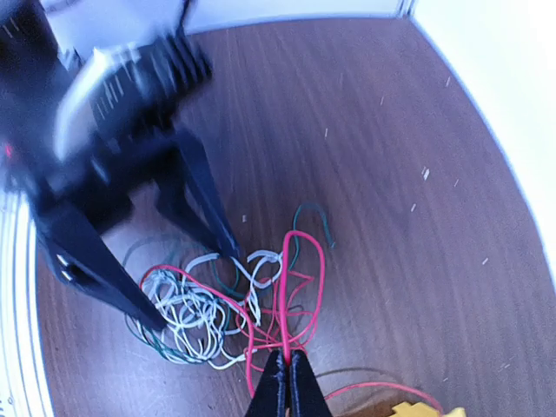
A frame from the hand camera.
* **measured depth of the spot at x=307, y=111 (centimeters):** 37.2
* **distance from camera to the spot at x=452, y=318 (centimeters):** 28.1
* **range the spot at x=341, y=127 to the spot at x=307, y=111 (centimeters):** 4.9
